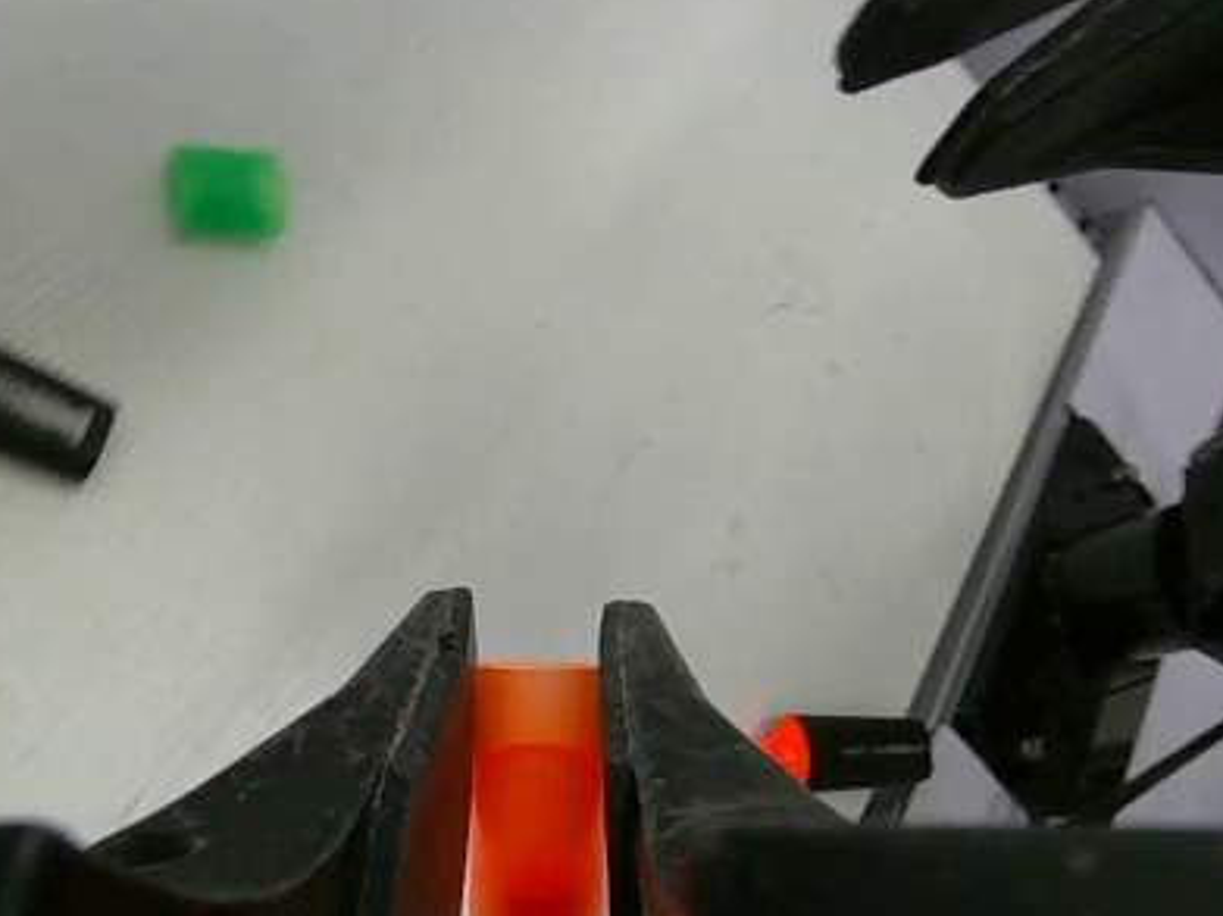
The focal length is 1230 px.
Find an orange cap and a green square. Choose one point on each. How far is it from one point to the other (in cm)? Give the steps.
Orange cap: at (536, 714), depth ≈ 12.2 cm
Green square: at (223, 189), depth ≈ 36.0 cm
Difference across the image ≈ 15.0 cm
Depth difference = 36.0 - 12.2 = 23.8 cm
Total distance = √(difference across the image² + depth difference²) = √(15.0² + 23.8²) = 28.1 cm
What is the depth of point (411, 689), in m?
0.111
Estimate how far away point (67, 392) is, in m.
0.318
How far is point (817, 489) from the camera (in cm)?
49.3
